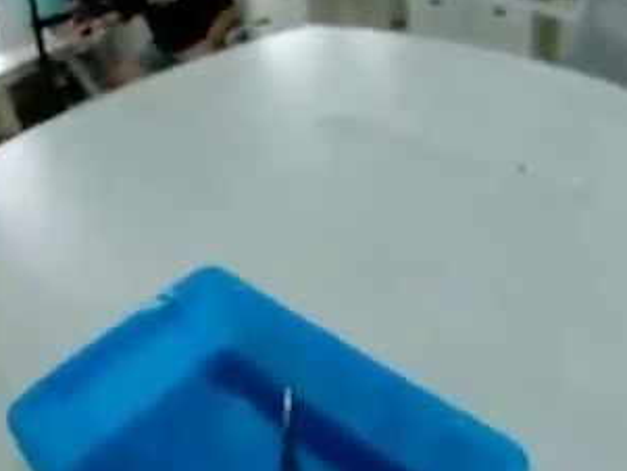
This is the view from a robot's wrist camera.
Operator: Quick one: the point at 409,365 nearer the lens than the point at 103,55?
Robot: yes
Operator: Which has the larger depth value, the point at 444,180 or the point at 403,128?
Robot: the point at 403,128
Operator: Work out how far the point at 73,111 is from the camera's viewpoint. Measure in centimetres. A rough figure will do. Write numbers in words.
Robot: sixty-six centimetres
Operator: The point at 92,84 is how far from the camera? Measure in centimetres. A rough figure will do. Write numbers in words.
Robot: one hundred ninety-three centimetres
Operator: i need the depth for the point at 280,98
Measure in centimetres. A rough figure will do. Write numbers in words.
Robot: fifty-eight centimetres
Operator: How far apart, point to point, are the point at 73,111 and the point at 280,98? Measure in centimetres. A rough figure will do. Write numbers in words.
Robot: thirty-eight centimetres
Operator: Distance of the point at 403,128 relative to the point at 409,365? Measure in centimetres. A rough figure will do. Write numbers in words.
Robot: thirty-two centimetres
